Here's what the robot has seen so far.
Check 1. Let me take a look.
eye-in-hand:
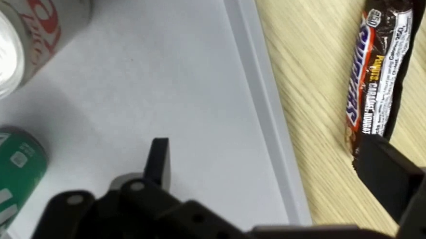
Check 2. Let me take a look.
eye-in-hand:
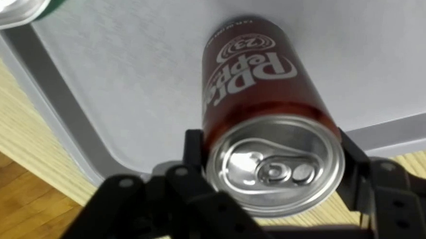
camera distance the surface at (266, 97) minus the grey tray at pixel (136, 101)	-102 mm
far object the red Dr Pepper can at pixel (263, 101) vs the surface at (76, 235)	the red Dr Pepper can at pixel (263, 101)
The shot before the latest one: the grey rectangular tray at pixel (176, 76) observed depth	267 mm
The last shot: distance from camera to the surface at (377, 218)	90 mm
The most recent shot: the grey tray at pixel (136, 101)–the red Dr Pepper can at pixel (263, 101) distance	126 mm
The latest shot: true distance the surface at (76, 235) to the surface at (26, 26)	161 mm
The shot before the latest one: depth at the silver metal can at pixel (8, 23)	142 mm
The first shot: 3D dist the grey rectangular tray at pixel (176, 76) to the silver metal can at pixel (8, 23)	138 mm
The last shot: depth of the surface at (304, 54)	221 mm
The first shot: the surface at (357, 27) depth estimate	255 mm
